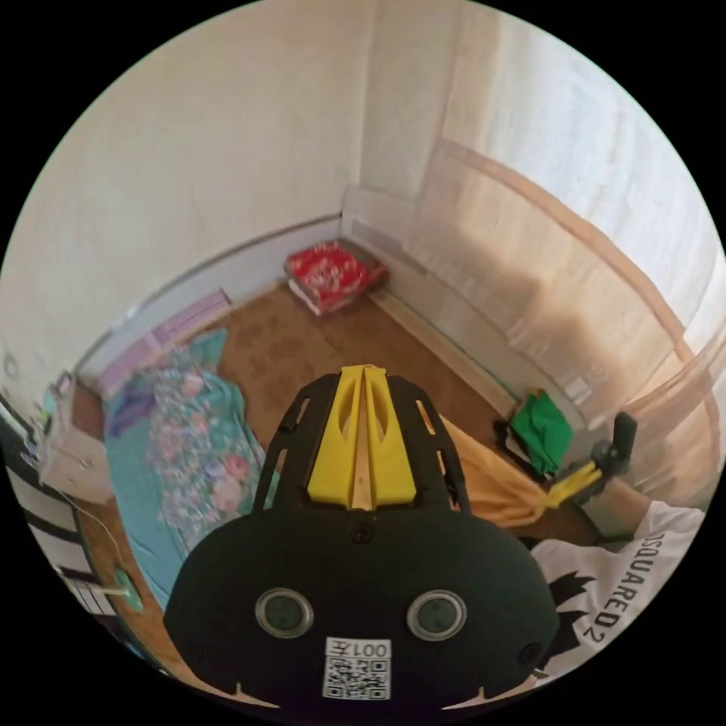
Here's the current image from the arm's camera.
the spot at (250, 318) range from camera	142 centimeters
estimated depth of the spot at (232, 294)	145 centimeters
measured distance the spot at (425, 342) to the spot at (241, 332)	126 centimeters
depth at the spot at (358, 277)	141 centimeters
